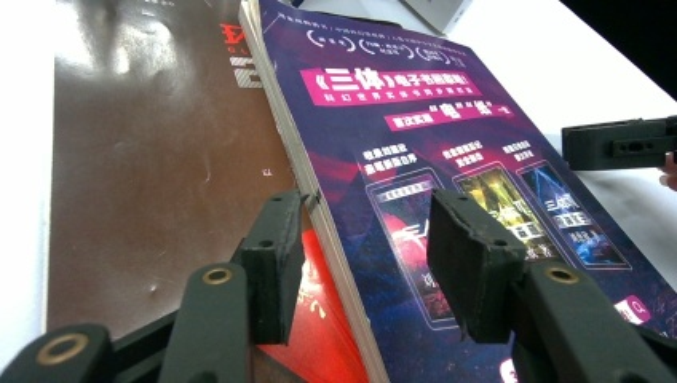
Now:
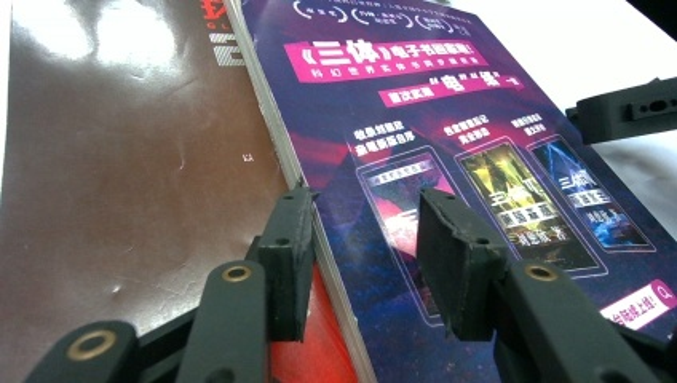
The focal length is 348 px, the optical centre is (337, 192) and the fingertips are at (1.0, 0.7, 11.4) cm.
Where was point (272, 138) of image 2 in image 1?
[288, 155]
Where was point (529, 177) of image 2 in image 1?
[518, 199]
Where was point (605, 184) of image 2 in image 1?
[587, 207]
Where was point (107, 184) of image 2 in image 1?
[142, 192]
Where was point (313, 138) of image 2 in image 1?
[328, 156]
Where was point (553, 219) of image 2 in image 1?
[540, 238]
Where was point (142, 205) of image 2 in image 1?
[174, 213]
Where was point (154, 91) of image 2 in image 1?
[181, 109]
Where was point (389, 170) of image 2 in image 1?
[394, 188]
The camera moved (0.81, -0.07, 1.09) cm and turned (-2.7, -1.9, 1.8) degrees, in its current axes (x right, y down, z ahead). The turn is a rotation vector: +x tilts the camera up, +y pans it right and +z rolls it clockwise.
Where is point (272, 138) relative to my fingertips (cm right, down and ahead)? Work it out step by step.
Match in image 1: (288, 155)
Lens distortion: small
Without the rotation = (288, 155) rotated by (2.7, 1.9, -1.8) degrees = (298, 140)
Shift in x = 298 - 272 = 26 px
Pixels from centre = 298 - 337 = -39 px
Depth = (focal length · move right - pixels from centre · move ahead) / shift = (348 · 0.81 - (-39) · 1.09) / 26 = (281.88 - (-42.51)) / 26 = 324.39 / 26 = 12.5 cm
Right of the camera = (x - centre x) · depth / focal length = (272 - 337) · 12.5 / 348 = -2.3 cm
Down from the camera = (y - centre y) · depth / focal length = (138 - 192) · 12.5 / 348 = -1.9 cm
From the fingertips = (right, down, depth) - fingertips = (-2.3, -1.9, 12.5) - (1.0, 0.7, 11.4) = (-3.3, -2.6, 1.1) cm
If I closed now, would that point be between the fingertips? no
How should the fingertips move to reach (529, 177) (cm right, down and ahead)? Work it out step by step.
Match in image 1: (518, 199)
Lens distortion: small
Without the rotation = (518, 199) rotated by (2.7, 1.9, -1.8) degrees = (533, 177)
Shift in x = 533 - 529 = 4 px, too small to triangulate
Depth ≈ 14.2 cm
Right of the camera = (x - centre x) · depth / focal length = (529 - 337) · 14.2 / 348 = 7.8 cm
Down from the camera = (y - centre y) · depth / focal length = (177 - 192) · 14.2 / 348 = -0.6 cm
From the fingertips = (right, down, depth) - fingertips = (7.8, -0.6, 14.2) - (1.0, 0.7, 11.4) = (6.8, -1.3, 2.8) cm
If I closed now, would that point be between the fingertips? no
